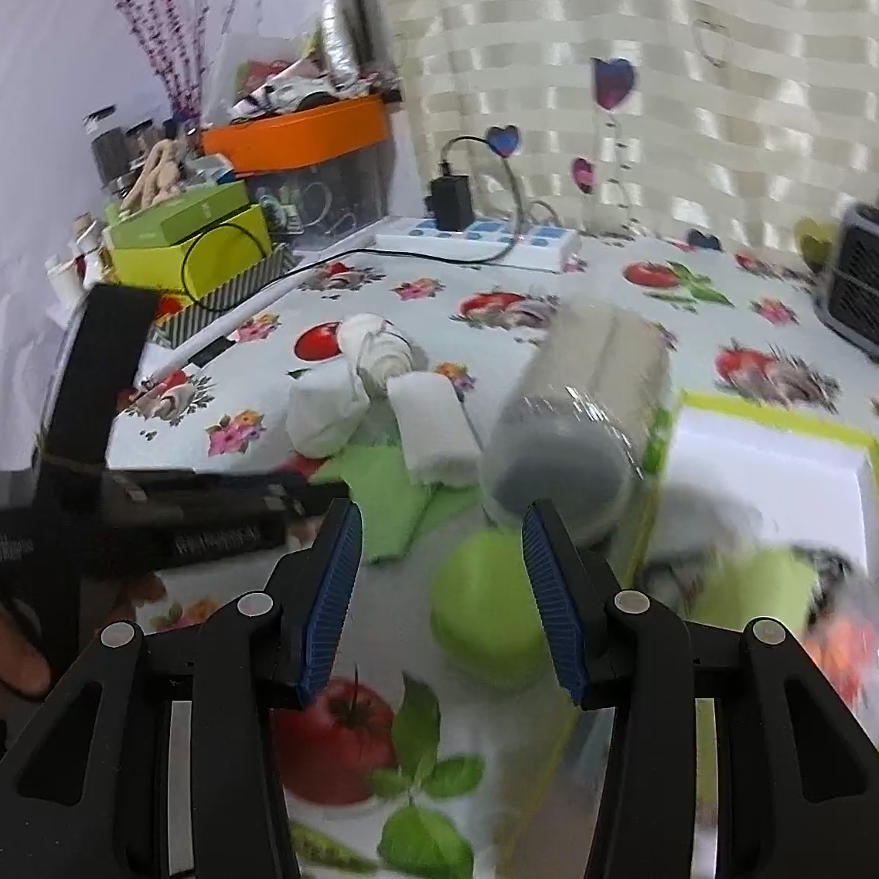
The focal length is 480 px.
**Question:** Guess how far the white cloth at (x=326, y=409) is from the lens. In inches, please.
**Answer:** 12.1 in from the camera.

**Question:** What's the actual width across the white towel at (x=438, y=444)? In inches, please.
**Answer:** It's about 1.6 in across.

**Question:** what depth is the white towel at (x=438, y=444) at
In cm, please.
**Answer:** Looks like 27.0 cm.

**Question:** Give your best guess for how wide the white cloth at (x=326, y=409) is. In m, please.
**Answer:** About 0.058 m.

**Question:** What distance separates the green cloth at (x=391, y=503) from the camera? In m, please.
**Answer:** I'd estimate 0.270 m.

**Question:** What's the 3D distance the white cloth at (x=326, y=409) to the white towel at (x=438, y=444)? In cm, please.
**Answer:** That's roughly 8.5 cm.

